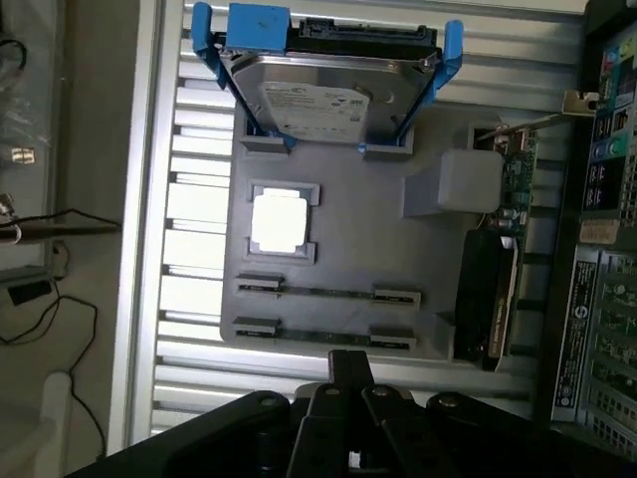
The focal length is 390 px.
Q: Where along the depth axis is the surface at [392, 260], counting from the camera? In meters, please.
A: Around 0.322 m.
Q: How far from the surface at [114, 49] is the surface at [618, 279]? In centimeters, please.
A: Around 131.5 cm.
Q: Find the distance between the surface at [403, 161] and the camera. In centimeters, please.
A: Around 32.0 cm.
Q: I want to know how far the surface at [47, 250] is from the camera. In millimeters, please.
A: Around 1092 mm.
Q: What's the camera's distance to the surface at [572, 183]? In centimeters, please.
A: Around 30.5 cm.
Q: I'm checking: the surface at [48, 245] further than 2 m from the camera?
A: No.
